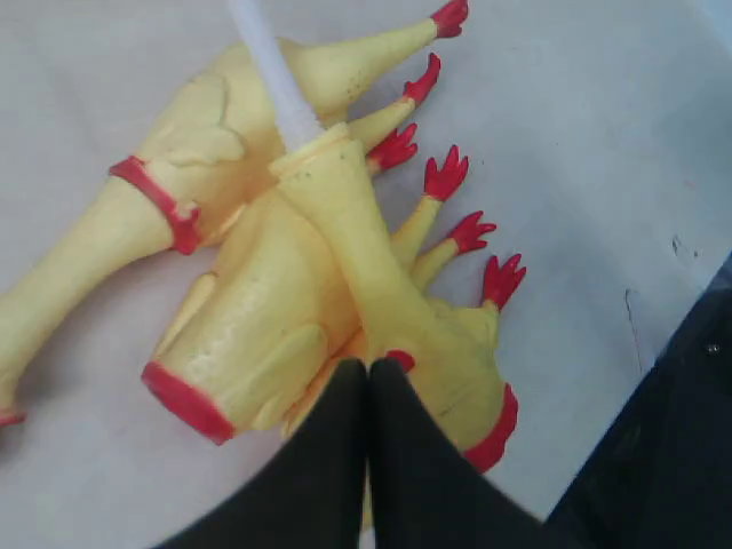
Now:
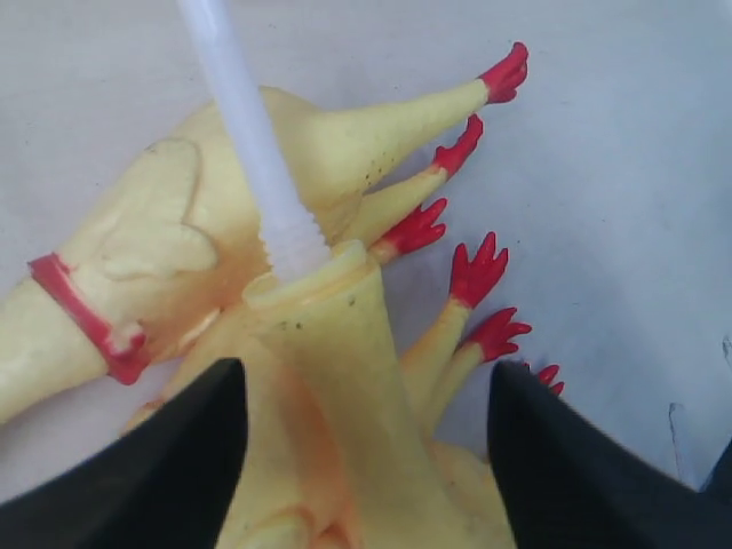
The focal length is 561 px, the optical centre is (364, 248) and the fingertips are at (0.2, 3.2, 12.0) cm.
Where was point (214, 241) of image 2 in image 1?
[242, 138]
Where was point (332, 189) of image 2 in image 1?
[322, 100]
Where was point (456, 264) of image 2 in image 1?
[428, 173]
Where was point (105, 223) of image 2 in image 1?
[165, 131]
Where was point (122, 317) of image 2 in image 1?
[183, 196]
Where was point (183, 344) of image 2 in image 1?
[222, 232]
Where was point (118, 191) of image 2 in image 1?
[171, 110]
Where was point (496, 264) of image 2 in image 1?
[460, 169]
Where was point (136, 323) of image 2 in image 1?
[192, 201]
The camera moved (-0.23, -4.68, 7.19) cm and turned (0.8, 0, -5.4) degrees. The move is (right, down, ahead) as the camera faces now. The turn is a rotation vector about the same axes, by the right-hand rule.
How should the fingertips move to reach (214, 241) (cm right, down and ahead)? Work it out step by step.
Same point in image 1: (242, 138)
Lens distortion: small
With the camera's turn undone = (242, 138) rotated by (-0.8, 0, 5.4) degrees = (253, 135)
Shift in y = 135 - 241 = -106 px
Pixels from centre = 135 - 248 = -113 px
Depth = (focal length * move down - pixels from centre * move ahead) / shift = (561 * (-4.68) - (-113) * 7.19) / (-106) = (-2625.48 - (-812.47)) / (-106) = -1813.01 / (-106) = 17.1 cm
Right of the camera = (x - centre x) * depth / focal length = (214 - 364) * 17.1 / 561 = -4.6 cm
Down from the camera = (y - centre y) * depth / focal length = (241 - 248) * 17.1 / 561 = -0.2 cm
Offset = (right, down, depth) - fingertips = (-4.6, -0.2, 17.1) - (0.2, 3.2, 12.0) = (-4.8, -3.4, 5.1) cm
Is that point where the fingertips would close? no
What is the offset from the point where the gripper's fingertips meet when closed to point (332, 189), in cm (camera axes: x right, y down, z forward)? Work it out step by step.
Same point in image 1: (322, 100)
Lens distortion: small
With the camera's turn undone = (322, 100) rotated by (-0.8, 0, 5.4) degrees = (336, 105)
Shift in y = 105 - 189 = -84 px
Pixels from centre = 105 - 248 = -143 px
Depth = (focal length * move down - pixels from centre * move ahead) / shift = (561 * (-4.68) - (-143) * 7.19) / (-84) = (-2625.48 - (-1028.17)) / (-84) = -1597.31 / (-84) = 19.0 cm
Right of the camera = (x - centre x) * depth / focal length = (332 - 364) * 19.0 / 561 = -1.1 cm
Down from the camera = (y - centre y) * depth / focal length = (189 - 248) * 19.0 / 561 = -2.0 cm
Offset = (right, down, depth) - fingertips = (-1.1, -2.0, 19.0) - (0.2, 3.2, 12.0) = (-1.3, -5.2, 7.0) cm
Is that point where the fingertips would close? no
